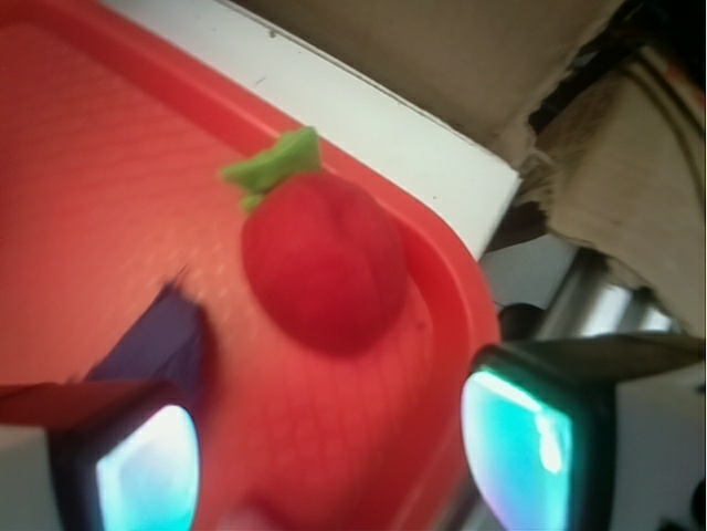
- I'd like to know which is nearer the camera: pixel (268, 461) or pixel (473, 124).
= pixel (268, 461)
- I'd like to know which is nearer the camera: pixel (672, 187) or pixel (602, 95).
= pixel (672, 187)
- I'd like to know which is nearer the camera: pixel (259, 157) or pixel (568, 218).
= pixel (259, 157)
- Need depth of pixel (149, 159) from the camera. In cm, please. Just the number.
= 13.6
- Straight-line distance, pixel (268, 461) to pixel (602, 95)? In cm, please. Just the number.
= 19.7
